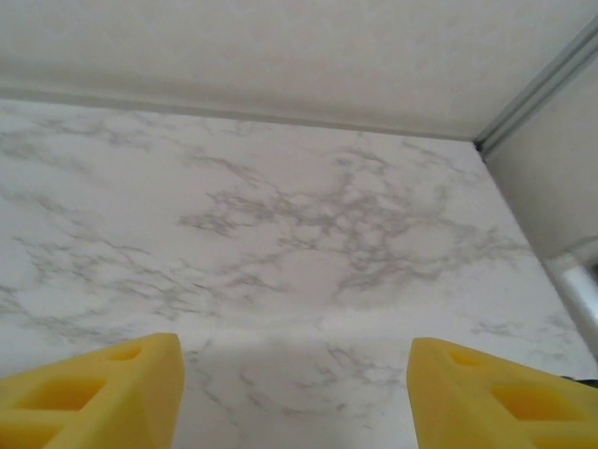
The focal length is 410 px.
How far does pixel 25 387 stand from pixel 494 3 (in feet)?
2.146

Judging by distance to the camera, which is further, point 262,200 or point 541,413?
point 262,200

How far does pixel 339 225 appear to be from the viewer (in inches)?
21.41

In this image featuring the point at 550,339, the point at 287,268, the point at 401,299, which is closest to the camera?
the point at 287,268

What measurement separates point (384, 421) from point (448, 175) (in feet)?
1.399

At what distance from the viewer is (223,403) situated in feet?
1.227

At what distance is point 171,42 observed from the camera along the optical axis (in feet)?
1.599

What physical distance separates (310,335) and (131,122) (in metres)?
0.338

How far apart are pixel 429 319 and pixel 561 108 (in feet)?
1.488

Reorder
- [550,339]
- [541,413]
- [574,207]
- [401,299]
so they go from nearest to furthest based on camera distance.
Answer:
[541,413]
[401,299]
[550,339]
[574,207]

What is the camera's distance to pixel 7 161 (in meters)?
0.422

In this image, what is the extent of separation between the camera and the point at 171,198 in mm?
471

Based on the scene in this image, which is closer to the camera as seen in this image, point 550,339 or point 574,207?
point 550,339

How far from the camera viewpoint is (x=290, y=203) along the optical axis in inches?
20.99

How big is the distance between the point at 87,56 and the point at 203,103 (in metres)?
0.152

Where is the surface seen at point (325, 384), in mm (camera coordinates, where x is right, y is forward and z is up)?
(27, 419, -164)

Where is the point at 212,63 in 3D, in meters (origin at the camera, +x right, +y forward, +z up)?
(-0.111, 0.527, 0.207)

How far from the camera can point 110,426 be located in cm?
6.1

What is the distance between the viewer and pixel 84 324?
366mm

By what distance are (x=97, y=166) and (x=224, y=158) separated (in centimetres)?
15.2

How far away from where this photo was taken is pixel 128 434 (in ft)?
0.220

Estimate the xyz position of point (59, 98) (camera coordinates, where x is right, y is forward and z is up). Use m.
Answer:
(-0.291, 0.493, 0.153)

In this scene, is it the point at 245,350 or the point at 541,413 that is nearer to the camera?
the point at 541,413
